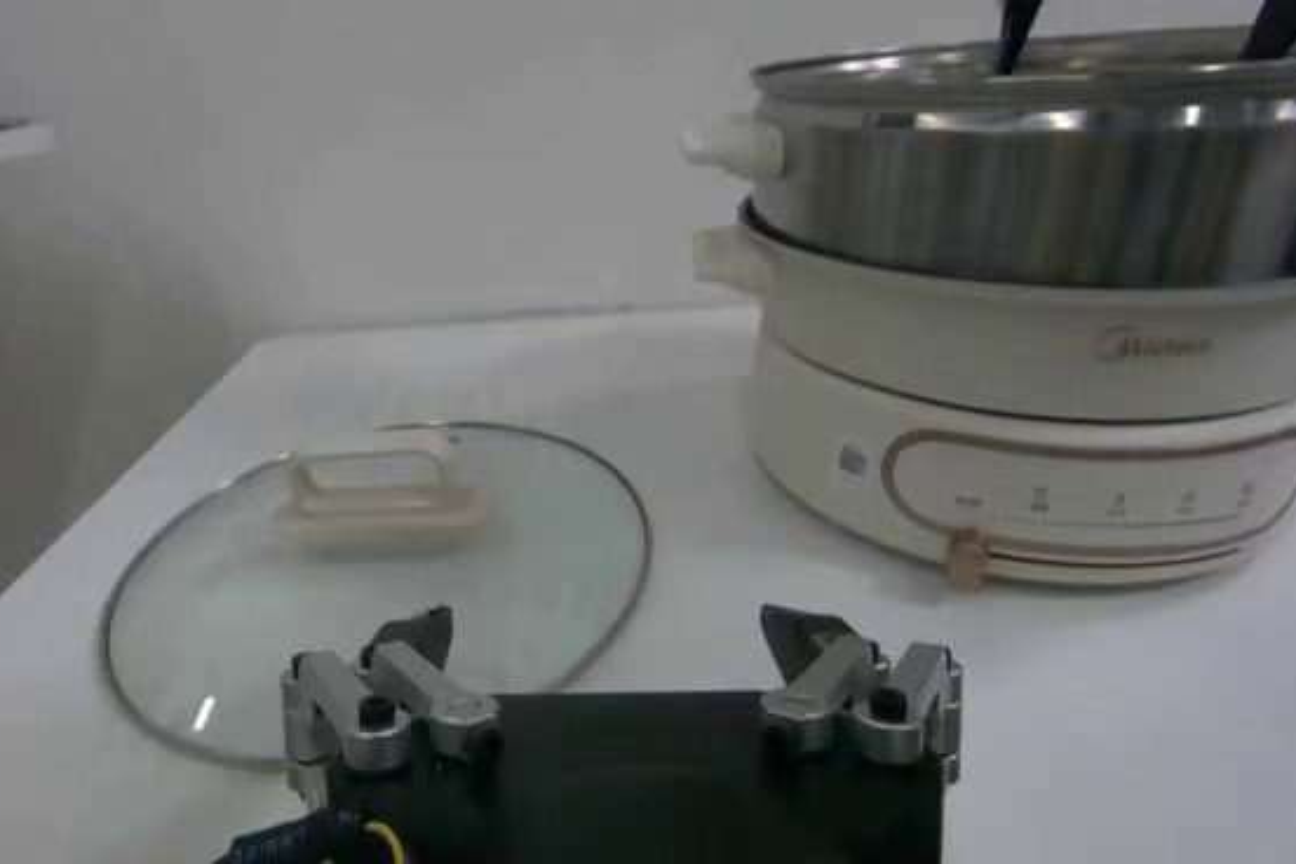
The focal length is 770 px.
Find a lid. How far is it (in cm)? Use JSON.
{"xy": [329, 548], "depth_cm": 42.7}
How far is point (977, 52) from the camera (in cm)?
47.1
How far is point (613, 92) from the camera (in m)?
0.655
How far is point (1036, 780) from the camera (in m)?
0.273
